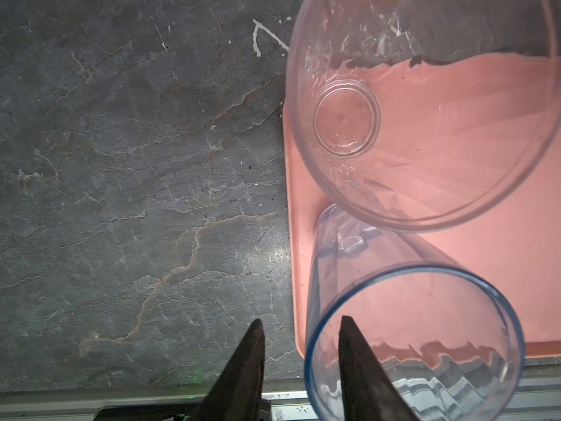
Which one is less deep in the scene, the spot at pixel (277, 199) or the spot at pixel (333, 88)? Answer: The spot at pixel (333, 88).
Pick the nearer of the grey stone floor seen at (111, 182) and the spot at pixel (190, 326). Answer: The grey stone floor seen at (111, 182).
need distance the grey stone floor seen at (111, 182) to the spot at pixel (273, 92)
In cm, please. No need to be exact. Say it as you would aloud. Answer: Seventeen centimetres.
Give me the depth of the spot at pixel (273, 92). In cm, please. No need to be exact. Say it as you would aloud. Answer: Twenty centimetres.
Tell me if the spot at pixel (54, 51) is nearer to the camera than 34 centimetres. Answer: Yes.
